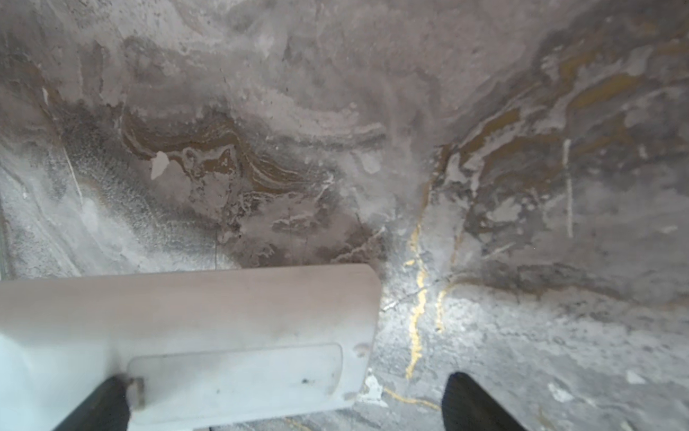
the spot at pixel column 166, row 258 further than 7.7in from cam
nope

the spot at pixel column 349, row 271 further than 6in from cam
nope

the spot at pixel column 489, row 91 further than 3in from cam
yep

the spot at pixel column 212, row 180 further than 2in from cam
yep

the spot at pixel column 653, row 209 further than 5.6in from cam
nope

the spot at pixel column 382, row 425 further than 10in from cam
nope

